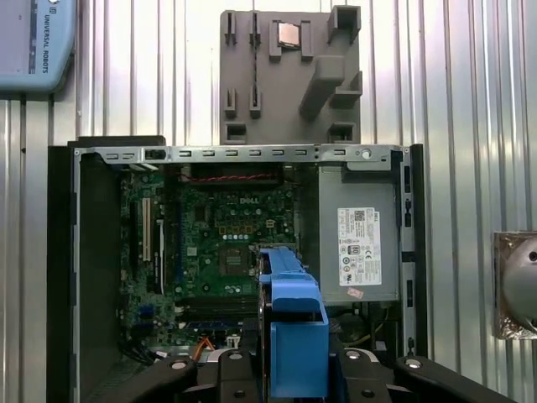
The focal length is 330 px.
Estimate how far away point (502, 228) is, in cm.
50.4
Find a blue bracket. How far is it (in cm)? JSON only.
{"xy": [299, 343], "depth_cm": 11.9}
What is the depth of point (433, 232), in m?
0.50
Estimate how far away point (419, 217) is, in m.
0.32
